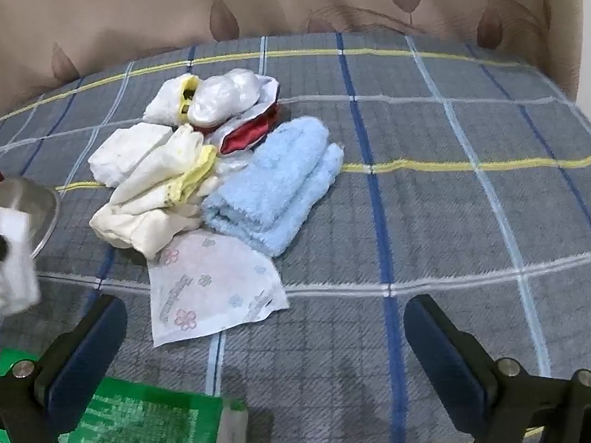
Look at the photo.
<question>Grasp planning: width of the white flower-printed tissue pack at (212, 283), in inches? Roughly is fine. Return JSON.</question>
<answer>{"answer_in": 3}</answer>
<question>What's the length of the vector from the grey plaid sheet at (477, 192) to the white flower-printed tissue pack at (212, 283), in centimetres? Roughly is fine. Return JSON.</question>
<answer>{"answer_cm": 22}</answer>
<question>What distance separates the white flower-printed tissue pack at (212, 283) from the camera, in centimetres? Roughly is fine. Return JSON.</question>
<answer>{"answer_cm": 20}</answer>
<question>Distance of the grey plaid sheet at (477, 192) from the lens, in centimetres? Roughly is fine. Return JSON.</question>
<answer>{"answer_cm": 23}</answer>
